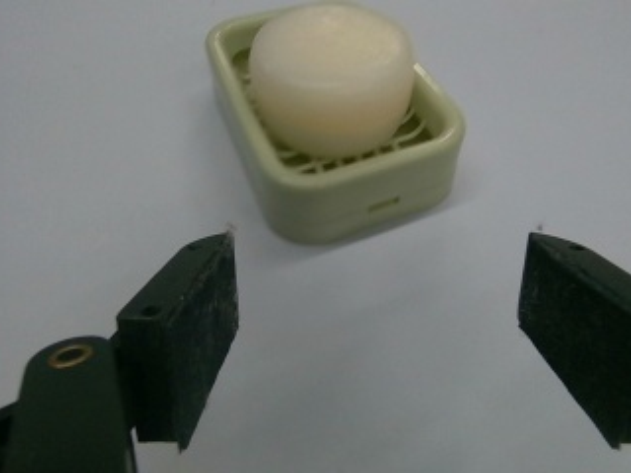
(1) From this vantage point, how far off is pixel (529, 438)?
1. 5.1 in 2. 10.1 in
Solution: 1
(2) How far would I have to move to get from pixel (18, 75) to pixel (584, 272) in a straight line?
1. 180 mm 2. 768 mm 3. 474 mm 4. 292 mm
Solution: 4
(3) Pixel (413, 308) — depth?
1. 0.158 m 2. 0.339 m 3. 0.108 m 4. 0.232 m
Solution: 1
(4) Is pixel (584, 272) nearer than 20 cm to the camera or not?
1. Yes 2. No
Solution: 1
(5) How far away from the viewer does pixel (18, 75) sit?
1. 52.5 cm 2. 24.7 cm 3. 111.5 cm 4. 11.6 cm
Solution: 2
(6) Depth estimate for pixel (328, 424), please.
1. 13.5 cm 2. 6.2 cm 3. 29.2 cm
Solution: 1
